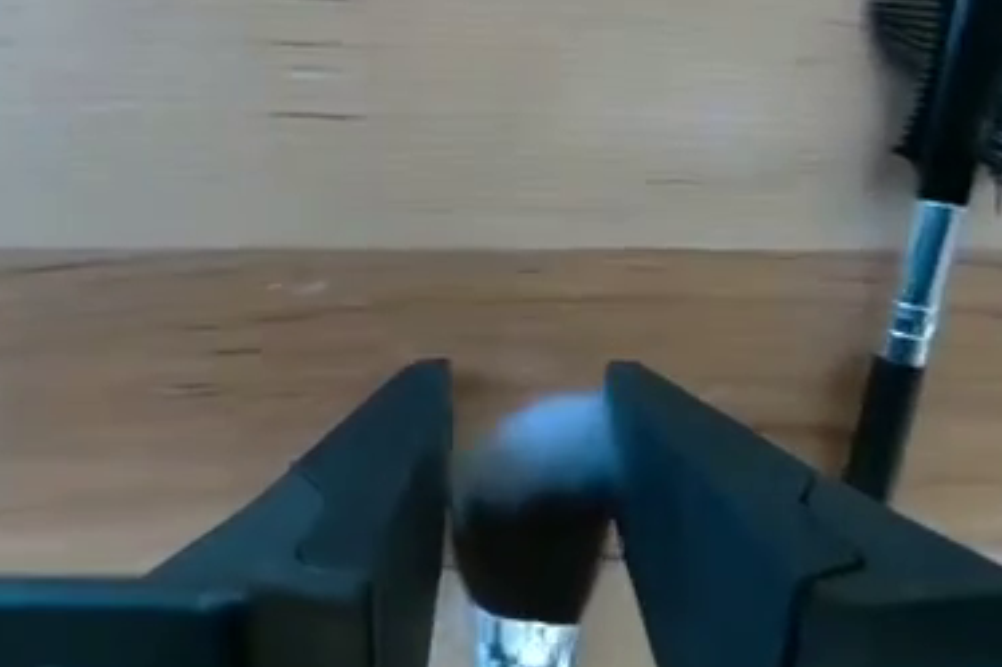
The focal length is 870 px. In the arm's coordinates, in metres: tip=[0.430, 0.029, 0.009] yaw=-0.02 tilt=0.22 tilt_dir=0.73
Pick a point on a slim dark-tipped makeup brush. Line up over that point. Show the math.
Slim dark-tipped makeup brush: at (531, 529)
Going straight down, the gripper lands at: (539, 406)
Error right in the picture: about -0.004 m
Error up in the picture: about -0.010 m
Picture right, in the arm's axes = (cos(yaw), sin(yaw)) = (cos(-0.02), sin(-0.02)) = (1.000, -0.020)
Picture up, in the arm's axes = (-sin(yaw), cos(yaw)) = (0.020, 1.000)
Move = error right * picture right + error up * picture up = -0.004 * (1.000, -0.020) + (-0.010) * (0.020, 1.000) = (-0.004, -0.010) m
Goal = tip + move = (0.430, 0.029) + (-0.004, -0.010) = (0.426, 0.019) m
Distance to move = sqrt((-0.004)^2 + (-0.010)^2) = 0.011 m
Already lined up (within 0.02 m)? 0.011 < 0.02, so yes
